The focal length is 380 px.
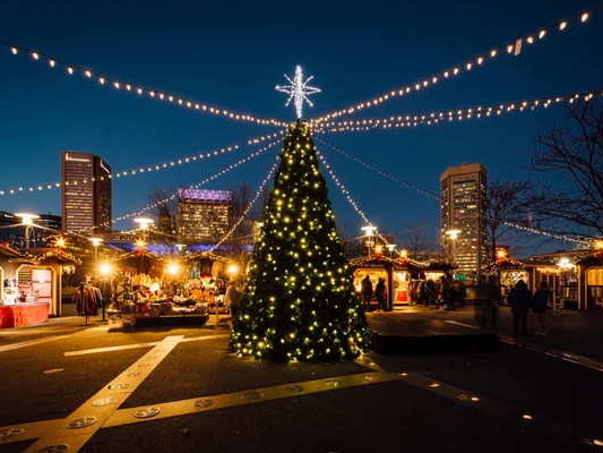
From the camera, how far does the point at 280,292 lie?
7.68m

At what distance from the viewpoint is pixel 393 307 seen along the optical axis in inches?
842

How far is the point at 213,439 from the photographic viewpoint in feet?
13.2

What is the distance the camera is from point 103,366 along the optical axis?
736 cm

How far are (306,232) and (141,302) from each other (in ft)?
28.1

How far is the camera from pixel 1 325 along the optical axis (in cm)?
1332

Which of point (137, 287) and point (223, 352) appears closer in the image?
point (223, 352)

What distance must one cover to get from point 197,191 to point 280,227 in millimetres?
29186

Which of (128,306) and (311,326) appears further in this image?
(128,306)

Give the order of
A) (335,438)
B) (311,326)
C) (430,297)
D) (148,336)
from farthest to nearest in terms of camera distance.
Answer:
(430,297), (148,336), (311,326), (335,438)

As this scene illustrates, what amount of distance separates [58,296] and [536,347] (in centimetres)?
1928

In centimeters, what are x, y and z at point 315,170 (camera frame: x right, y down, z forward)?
(30, -124, 842)

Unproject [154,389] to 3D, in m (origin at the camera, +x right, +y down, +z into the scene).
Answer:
(-2.27, 2.50, 5.81)

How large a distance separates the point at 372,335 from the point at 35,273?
16802 millimetres

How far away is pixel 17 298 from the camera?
1480 centimetres

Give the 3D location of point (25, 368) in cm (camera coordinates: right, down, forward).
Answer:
(-535, 275, 726)

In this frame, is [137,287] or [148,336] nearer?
[148,336]

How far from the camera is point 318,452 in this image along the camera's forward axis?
3.77m

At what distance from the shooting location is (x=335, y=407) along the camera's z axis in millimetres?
4984

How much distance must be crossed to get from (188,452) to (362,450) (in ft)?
5.71

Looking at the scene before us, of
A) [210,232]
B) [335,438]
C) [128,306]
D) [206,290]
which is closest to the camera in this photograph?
[335,438]

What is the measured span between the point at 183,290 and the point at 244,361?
12.7 meters

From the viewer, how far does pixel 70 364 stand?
299 inches
